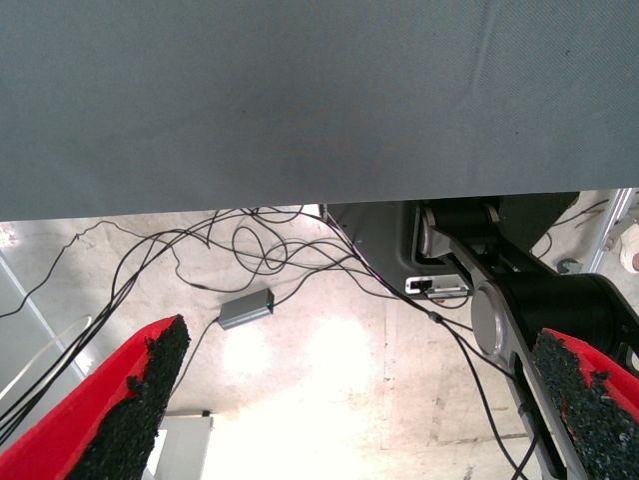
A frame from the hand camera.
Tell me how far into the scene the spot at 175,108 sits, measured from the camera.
Roughly 21.0 centimetres.
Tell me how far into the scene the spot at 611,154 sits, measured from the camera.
Roughly 23.7 centimetres.
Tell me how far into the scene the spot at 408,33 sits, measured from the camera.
Roughly 19.3 centimetres.
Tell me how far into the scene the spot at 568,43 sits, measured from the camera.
Roughly 19.9 centimetres.
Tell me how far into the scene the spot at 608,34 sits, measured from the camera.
Roughly 19.7 centimetres.
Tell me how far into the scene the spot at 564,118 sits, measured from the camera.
Roughly 22.2 centimetres.
